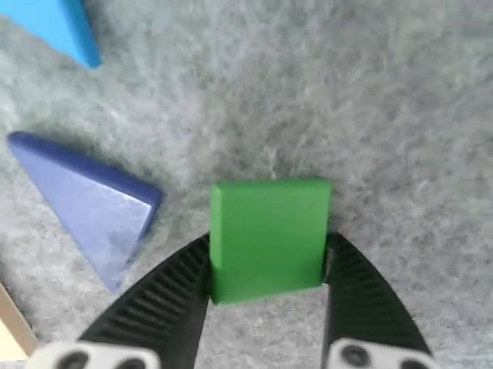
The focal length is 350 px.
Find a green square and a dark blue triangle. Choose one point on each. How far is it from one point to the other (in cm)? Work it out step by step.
Green square: at (269, 223), depth ≈ 10.2 cm
Dark blue triangle: at (103, 205), depth ≈ 11.1 cm
Gap across the image ≈ 5.2 cm
Depth gap = 11.1 - 10.2 = 0.9 cm
Total distance = sqrt(gap across the image^2 + depth gap^2) = sqrt(5.2^2 + 0.9^2) = 5.3 cm
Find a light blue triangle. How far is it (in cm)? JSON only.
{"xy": [57, 21], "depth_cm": 8.4}
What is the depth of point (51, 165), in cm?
10.5
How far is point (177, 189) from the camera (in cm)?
11.6
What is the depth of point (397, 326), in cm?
8.3
